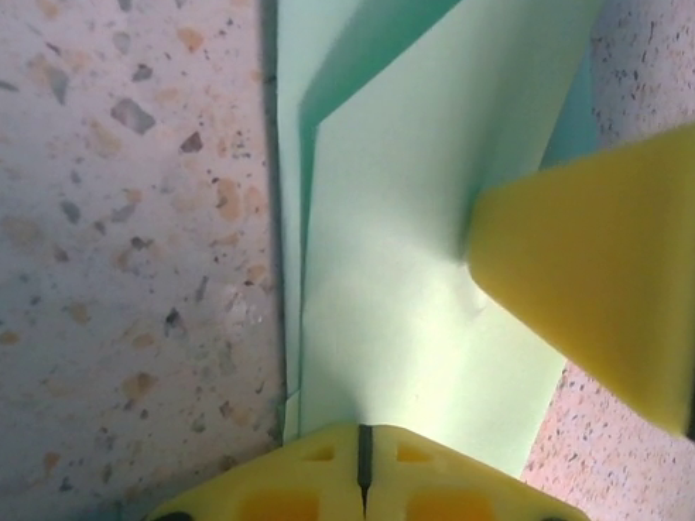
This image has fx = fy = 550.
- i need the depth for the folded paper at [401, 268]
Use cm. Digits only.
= 9.3
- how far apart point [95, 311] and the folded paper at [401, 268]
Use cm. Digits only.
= 4.8
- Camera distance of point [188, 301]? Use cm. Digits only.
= 7.1
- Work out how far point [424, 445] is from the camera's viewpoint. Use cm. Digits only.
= 8.1
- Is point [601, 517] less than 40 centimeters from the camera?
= yes
